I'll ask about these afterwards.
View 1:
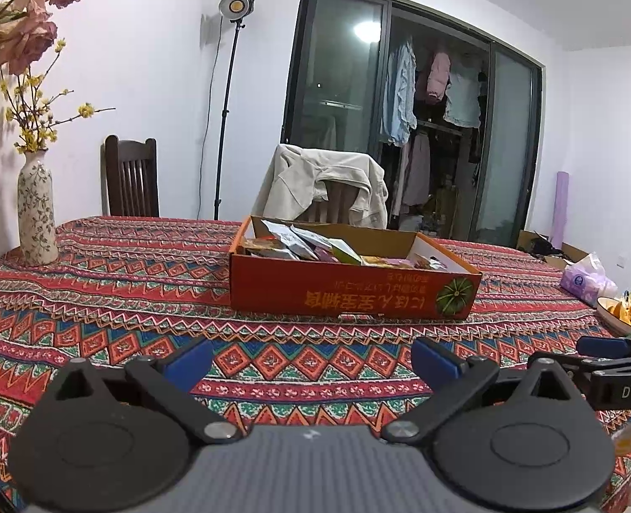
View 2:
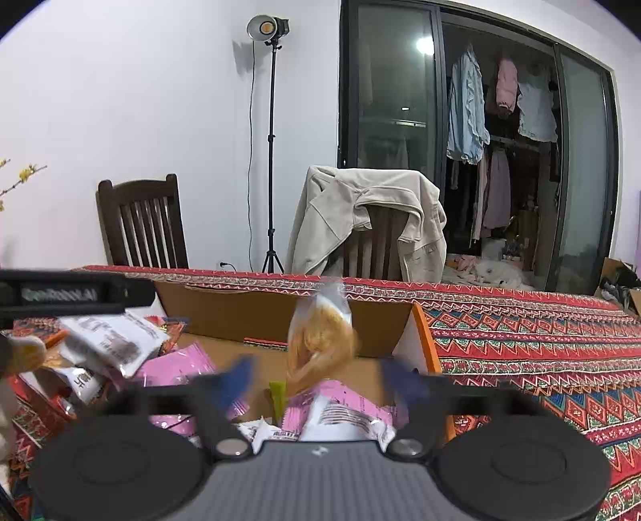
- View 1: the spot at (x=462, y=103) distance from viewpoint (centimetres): 271
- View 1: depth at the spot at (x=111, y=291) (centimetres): 34
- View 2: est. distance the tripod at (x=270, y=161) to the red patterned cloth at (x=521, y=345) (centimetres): 159
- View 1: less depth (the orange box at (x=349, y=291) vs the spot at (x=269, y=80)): orange box at (x=349, y=291)
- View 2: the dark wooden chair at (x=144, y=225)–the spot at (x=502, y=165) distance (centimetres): 322
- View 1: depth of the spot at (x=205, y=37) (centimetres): 148
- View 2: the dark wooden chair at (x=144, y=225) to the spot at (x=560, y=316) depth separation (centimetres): 46
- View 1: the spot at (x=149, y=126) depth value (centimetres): 104
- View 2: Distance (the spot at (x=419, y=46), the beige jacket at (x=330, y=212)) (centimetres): 152
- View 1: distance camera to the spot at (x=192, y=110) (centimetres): 151
